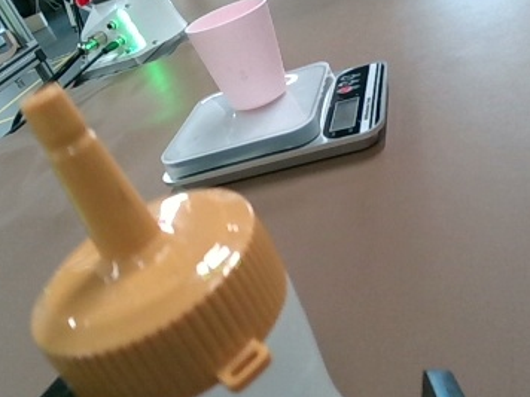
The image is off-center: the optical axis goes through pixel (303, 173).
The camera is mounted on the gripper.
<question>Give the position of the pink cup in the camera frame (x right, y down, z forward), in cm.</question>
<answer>(-5.7, -11.3, 47.8)</answer>
